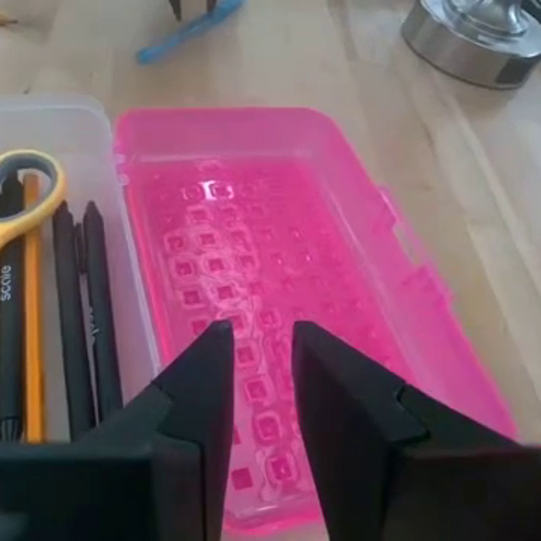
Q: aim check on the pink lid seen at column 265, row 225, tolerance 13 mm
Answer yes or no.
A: No
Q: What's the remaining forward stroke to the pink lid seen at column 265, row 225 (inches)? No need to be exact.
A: Roughly 7 in
